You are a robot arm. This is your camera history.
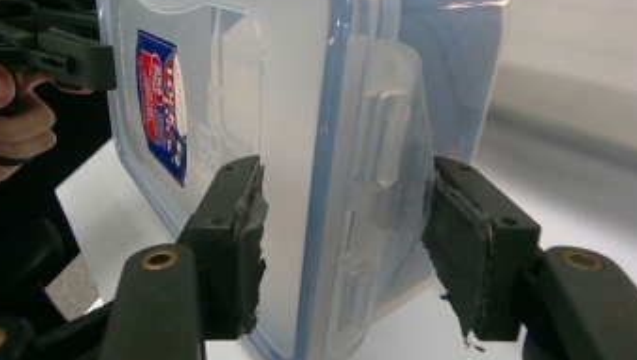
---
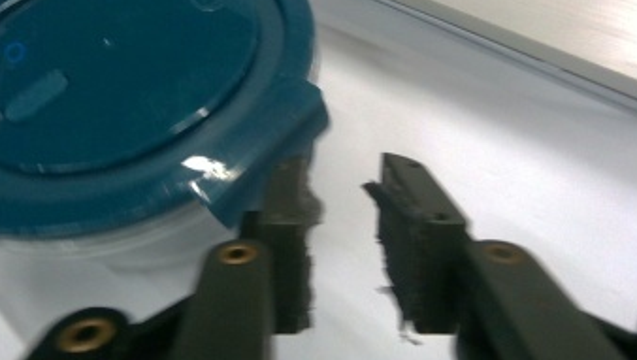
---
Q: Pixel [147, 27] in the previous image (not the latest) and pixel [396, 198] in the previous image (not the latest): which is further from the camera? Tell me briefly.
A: Pixel [147, 27] in the previous image (not the latest) is the farther one.
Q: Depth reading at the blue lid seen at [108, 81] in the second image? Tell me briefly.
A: Depth: 13 centimeters.
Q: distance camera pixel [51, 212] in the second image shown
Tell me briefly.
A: Depth: 11 centimeters.
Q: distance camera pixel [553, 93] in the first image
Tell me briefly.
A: Around 26 centimeters.
